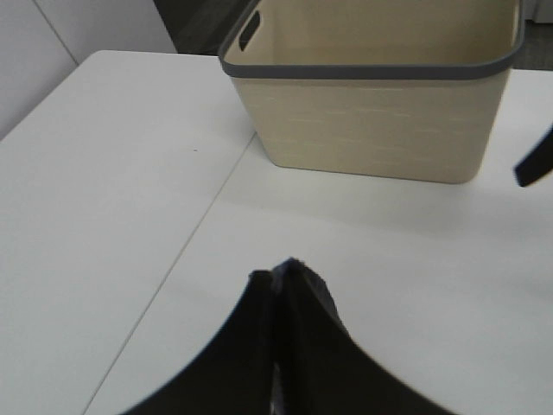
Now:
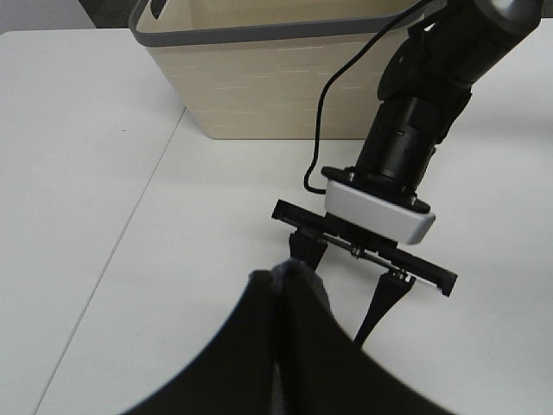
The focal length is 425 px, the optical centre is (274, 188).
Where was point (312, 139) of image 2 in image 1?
[379, 176]
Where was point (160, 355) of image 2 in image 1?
hidden
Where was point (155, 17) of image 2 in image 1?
[242, 50]
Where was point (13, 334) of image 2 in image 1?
[74, 333]
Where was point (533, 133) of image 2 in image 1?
out of view
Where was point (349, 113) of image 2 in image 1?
[422, 156]
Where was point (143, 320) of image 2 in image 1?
[197, 337]
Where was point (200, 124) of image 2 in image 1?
[270, 151]
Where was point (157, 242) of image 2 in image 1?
[217, 262]
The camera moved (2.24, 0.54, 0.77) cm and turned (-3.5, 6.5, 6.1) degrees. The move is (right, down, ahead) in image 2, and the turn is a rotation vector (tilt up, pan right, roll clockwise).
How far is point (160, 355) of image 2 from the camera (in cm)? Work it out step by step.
Same point in image 1: hidden, so can't triangulate
Depth by eye ≈ 50.5 cm
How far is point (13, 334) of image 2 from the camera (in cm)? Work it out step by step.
Same point in image 1: (74, 333)
Lens distortion: small
Corrected for the turn = (74, 333) rotated by (3.5, -6.5, -6.1) degrees = (33, 336)
Shift in x = 33 - 13 = 20 px
Pixels from centre = 33 - 274 = -241 px
Depth = (focal length * move right - pixels from centre * move ahead) / shift = (425 * 2.24 - (-241) * 0.77) / 20 = (952 - (-185.57)) / 20 = 1137.57 / 20 = 56.9 cm
